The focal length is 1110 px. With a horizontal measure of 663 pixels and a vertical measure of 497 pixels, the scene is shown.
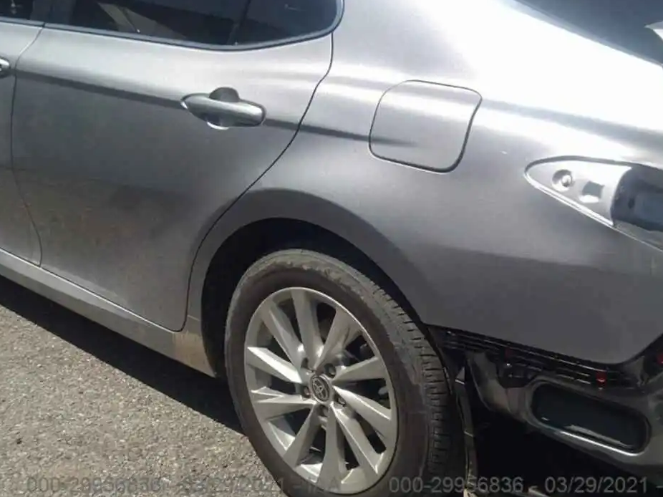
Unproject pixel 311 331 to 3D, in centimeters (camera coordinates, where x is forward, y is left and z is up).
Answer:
(286, 5, -21)

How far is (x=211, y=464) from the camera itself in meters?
3.29

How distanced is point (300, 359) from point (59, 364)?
1.30m

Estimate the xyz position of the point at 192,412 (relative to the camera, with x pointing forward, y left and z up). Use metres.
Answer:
(3.58, 0.44, -0.52)

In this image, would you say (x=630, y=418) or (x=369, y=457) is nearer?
(x=630, y=418)

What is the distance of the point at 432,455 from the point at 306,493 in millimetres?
487

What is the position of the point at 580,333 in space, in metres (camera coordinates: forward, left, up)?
(2.28, -0.52, -0.18)

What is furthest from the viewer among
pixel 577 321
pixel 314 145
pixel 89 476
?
pixel 89 476

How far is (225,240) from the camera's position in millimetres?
3016

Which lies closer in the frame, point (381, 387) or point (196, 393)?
point (381, 387)

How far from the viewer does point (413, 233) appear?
8.22 feet

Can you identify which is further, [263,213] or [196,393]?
[196,393]

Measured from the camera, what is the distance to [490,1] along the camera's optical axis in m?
2.59

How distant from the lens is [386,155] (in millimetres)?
2579

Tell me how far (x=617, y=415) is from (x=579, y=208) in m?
0.45

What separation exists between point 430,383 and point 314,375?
15.6 inches

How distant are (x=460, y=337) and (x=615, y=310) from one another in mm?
396

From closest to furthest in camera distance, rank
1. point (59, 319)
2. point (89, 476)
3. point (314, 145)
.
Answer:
point (314, 145), point (89, 476), point (59, 319)

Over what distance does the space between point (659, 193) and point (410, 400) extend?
0.79 meters

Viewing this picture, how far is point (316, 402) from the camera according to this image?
2914mm

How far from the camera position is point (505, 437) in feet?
9.05

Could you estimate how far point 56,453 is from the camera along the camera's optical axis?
11.0ft

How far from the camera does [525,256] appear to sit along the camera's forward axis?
2.32 metres
